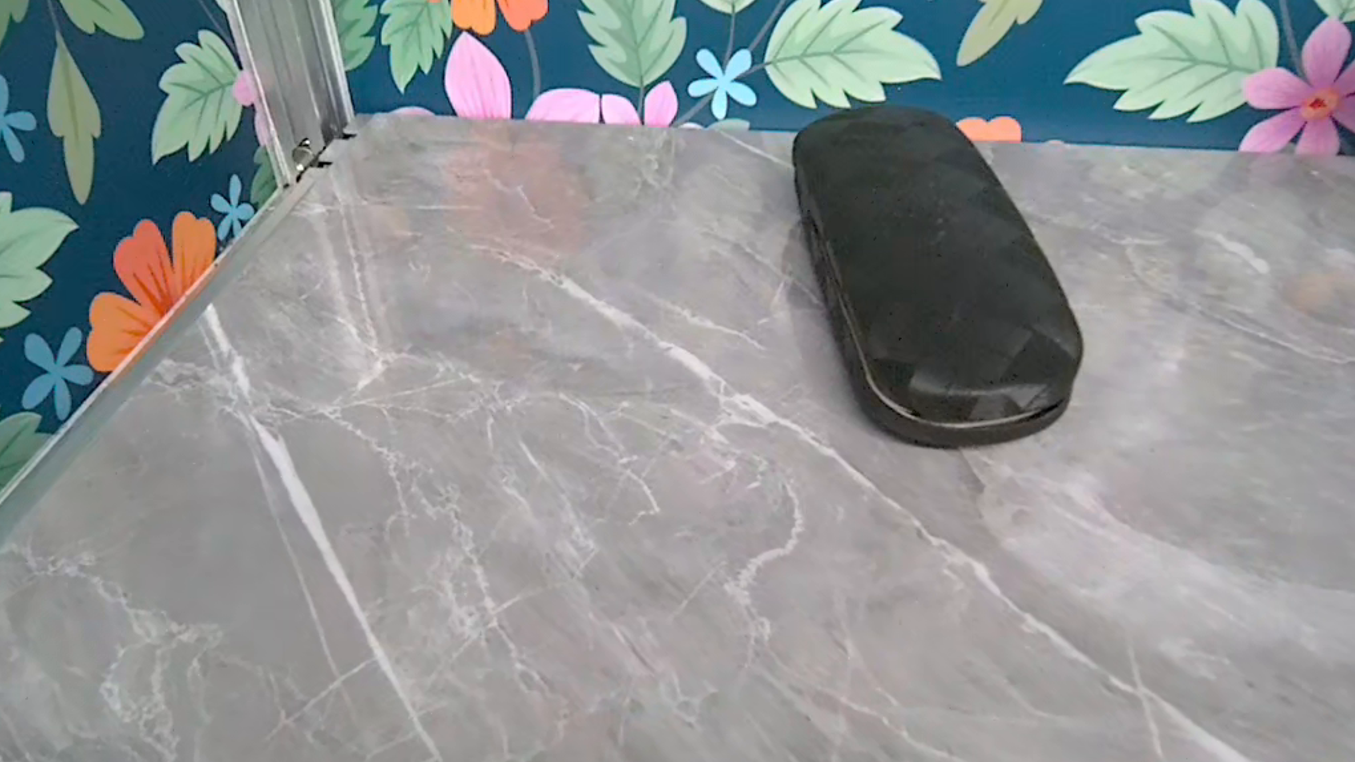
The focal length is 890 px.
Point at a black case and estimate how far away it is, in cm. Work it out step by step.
Location: (943, 293)
Edges: (829, 308), (1035, 240)
Size in pixels = √((1035 - 829)² + (308 - 240)²) = 217 px
Physical size ≈ 6.3 cm
Distance from the camera = focal length · physical size / size in pixels = 890 · 6.3 / 217 = 25.8 cm
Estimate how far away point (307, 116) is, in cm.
46.8
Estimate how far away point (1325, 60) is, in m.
0.360
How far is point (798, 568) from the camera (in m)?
0.234
